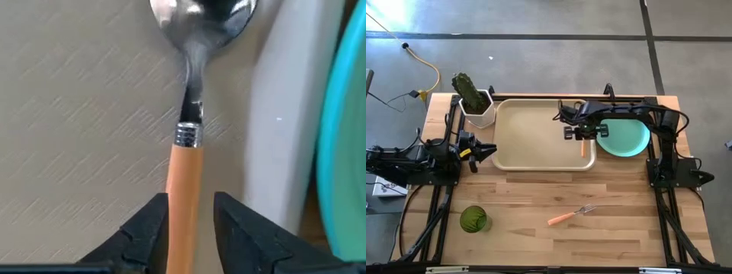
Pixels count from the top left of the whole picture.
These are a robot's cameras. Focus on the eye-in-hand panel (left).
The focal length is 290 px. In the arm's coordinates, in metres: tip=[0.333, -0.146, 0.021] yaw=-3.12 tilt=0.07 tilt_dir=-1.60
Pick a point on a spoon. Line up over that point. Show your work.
Spoon: at (187, 128)
Going straight down, the gripper lands at: (189, 187)
Offset right in the image: about -0.001 m
Offset up in the image: about 0.025 m
Image right, in the arm's axes = (cos(yaw), sin(yaw)) = (cos(-3.12), sin(-3.12)) = (-1.000, -0.022)
Image up, in the arm's axes = (-sin(yaw), cos(yaw)) = (0.022, -1.000)
Move = offset right * image right + offset up * image up = -0.001 * (-1.000, -0.022) + 0.025 * (0.022, -1.000) = (0.002, -0.025) m
New position = tip + move = (0.333, -0.146) + (0.002, -0.025) = (0.335, -0.171) m
Length of the move = sqrt(0.002^2 + (-0.025)^2) = 0.025 m
Lined up before moving (within 0.02 m)? 0.025 >= 0.02, so no
